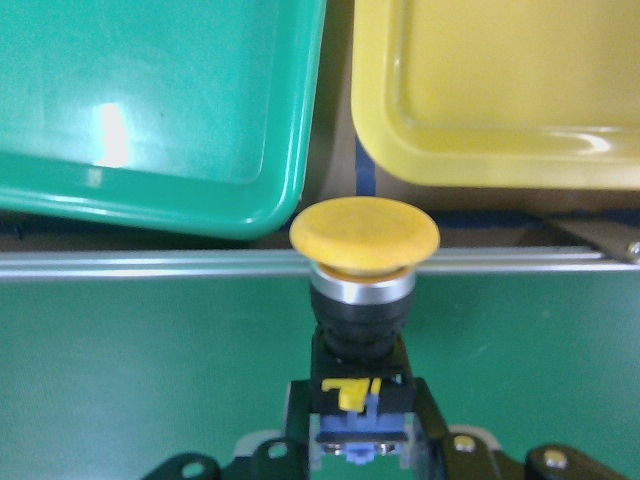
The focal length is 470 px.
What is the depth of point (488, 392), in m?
0.192
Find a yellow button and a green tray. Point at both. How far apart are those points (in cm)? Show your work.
Yellow button: at (358, 235), depth ~ 12.7 cm
Green tray: at (152, 114), depth ~ 22.3 cm
Offset across the image ~ 10.9 cm
Depth offset = 22.3 - 12.7 = 9.6 cm
Total distance = sqrt(offset across the image**2 + depth offset**2) = sqrt(10.9**2 + 9.6**2) = 14.5 cm
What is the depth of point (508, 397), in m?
0.193
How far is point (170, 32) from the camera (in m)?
0.213
